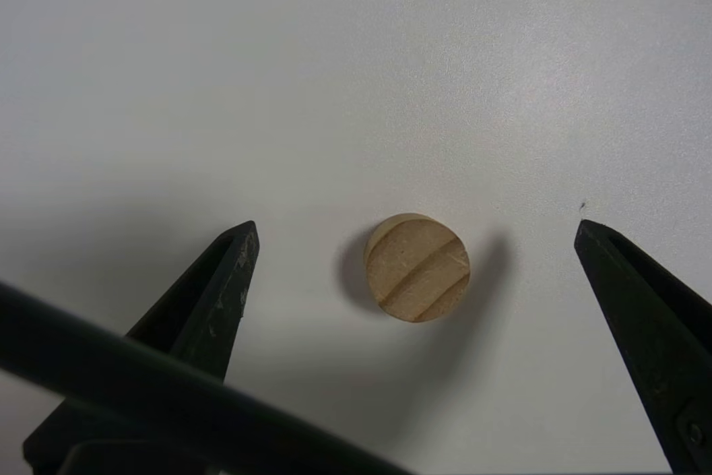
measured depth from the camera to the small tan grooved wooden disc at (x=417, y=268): 13.0 centimeters
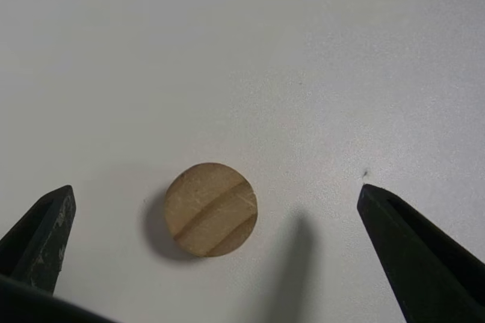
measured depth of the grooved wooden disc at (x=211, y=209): 12.9 centimeters
